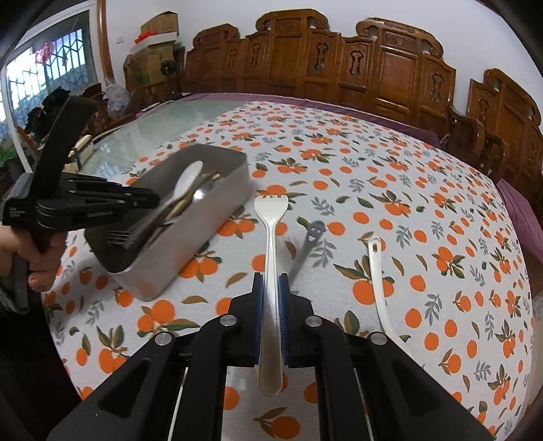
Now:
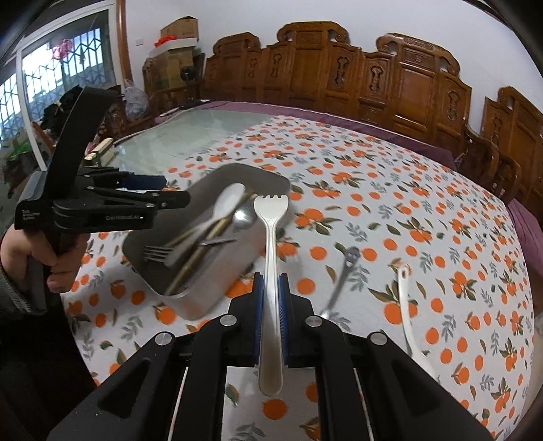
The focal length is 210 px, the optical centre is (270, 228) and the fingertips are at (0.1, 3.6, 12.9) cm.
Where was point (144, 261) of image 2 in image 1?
[108, 246]
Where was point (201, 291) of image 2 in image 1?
[153, 270]
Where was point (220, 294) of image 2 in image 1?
[173, 273]
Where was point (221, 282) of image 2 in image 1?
[174, 260]
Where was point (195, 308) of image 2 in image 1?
[149, 289]
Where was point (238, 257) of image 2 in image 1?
[191, 234]
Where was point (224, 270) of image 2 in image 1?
[176, 248]
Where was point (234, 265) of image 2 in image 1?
[188, 243]
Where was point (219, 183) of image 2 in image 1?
[180, 165]
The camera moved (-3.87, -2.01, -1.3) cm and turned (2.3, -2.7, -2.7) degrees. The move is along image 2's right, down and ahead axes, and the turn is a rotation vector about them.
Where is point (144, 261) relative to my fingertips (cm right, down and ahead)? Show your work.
In image 1: (108, 246)
Lens distortion: too large to triangulate
Depth ≈ 23.3 cm
Right of the camera ≈ -16.3 cm
Down from the camera ≈ 4.2 cm
Offset = (right, down, depth) − fingertips = (-16.3, 4.2, 23.3) − (0.1, 3.6, 12.9) = (-16.4, 0.6, 10.4) cm
Between the fingers? no
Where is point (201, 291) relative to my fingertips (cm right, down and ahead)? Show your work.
In image 1: (153, 270)
Lens distortion: too large to triangulate
Depth ≈ 17.4 cm
Right of the camera ≈ -6.1 cm
Down from the camera ≈ 5.6 cm
Offset = (right, down, depth) − fingertips = (-6.1, 5.6, 17.4) − (0.1, 3.6, 12.9) = (-6.2, 2.0, 4.5) cm
Between the fingers? no
